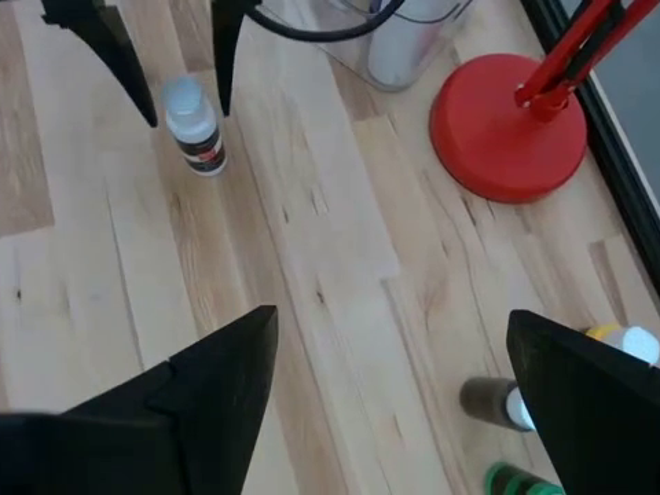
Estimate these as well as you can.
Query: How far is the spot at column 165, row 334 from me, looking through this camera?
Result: approximately 35.6 centimeters
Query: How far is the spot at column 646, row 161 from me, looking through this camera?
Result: approximately 144.1 centimeters
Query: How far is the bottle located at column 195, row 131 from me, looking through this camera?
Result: approximately 31.7 centimeters
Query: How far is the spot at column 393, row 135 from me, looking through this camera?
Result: approximately 41.8 centimeters
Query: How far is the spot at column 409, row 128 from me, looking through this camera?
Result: approximately 42.1 centimeters
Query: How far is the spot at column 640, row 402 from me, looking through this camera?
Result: approximately 6.2 centimeters
